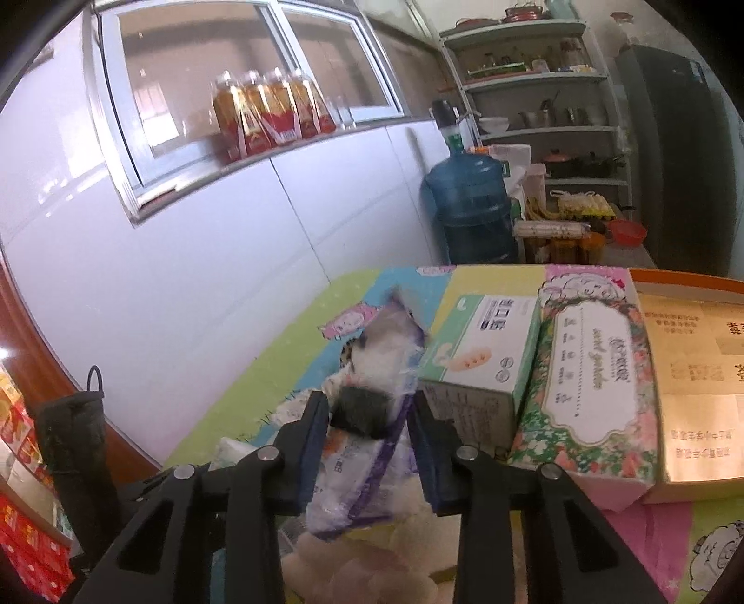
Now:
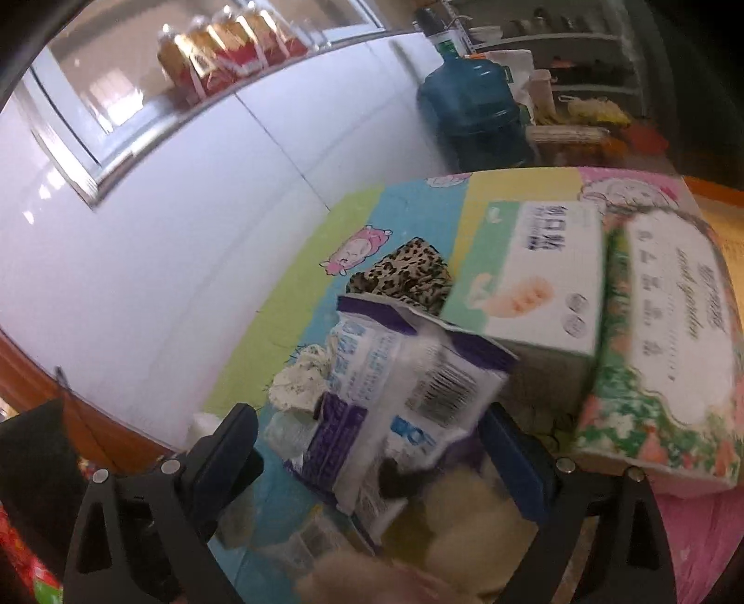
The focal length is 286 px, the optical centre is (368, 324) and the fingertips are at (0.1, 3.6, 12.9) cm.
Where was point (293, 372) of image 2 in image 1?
[294, 404]
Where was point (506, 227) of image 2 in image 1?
[468, 313]
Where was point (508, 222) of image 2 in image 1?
[470, 310]
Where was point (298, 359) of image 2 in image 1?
[295, 398]
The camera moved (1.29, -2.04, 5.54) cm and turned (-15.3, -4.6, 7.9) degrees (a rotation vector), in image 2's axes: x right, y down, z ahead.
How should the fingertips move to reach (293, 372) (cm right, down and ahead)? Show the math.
Match in image 1: (294, 404)
Lens distortion: too large to triangulate
Estimated depth ≈ 19.2 cm
Right of the camera ≈ -5.3 cm
Down from the camera ≈ 3.3 cm
Offset = (right, down, depth) - fingertips = (-5.3, 3.3, 19.2) - (0.1, 3.6, 12.9) = (-5.4, -0.3, 6.3) cm
Is that point where the fingertips would close? no
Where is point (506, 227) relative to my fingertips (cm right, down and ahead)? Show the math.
Match in image 1: (468, 313)
Lens distortion: too large to triangulate
Estimated depth ≈ 12.3 cm
Right of the camera ≈ 6.8 cm
Down from the camera ≈ -4.8 cm
Offset = (right, down, depth) - fingertips = (6.8, -4.8, 12.3) - (0.1, 3.6, 12.9) = (6.7, -8.4, -0.6) cm
Is that point where the fingertips would close? no
